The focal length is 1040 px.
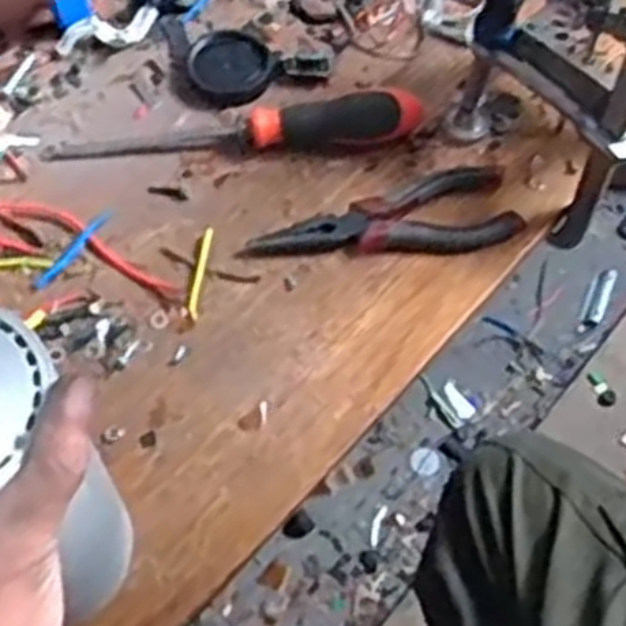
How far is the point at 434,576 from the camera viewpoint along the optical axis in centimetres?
82.6

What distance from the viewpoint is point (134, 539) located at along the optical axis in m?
0.528

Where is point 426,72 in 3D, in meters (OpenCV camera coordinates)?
(0.074, -0.158, 0.672)

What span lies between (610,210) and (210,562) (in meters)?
1.084

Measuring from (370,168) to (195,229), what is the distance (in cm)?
11.1

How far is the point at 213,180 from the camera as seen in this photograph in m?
0.628

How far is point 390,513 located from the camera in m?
1.271

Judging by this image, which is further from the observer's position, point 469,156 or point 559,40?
point 469,156

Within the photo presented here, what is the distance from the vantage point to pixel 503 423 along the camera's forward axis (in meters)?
1.324

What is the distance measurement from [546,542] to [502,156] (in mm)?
286

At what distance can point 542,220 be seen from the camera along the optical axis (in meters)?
0.613

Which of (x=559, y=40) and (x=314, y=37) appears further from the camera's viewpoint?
(x=314, y=37)

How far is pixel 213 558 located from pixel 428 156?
270mm

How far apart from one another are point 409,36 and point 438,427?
28.43 inches

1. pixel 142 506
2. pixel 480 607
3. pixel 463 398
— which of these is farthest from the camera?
pixel 463 398

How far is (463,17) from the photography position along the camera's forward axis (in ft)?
2.231

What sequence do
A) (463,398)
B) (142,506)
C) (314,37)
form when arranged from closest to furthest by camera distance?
(142,506) < (314,37) < (463,398)

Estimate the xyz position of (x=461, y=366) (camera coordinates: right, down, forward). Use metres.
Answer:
(0.194, 0.068, 1.354)

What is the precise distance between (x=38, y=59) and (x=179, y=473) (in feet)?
0.988

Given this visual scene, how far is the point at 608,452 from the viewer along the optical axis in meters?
1.273

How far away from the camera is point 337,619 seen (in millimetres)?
1220

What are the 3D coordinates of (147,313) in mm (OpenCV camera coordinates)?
(-90, -1, 585)

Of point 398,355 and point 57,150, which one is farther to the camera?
point 57,150
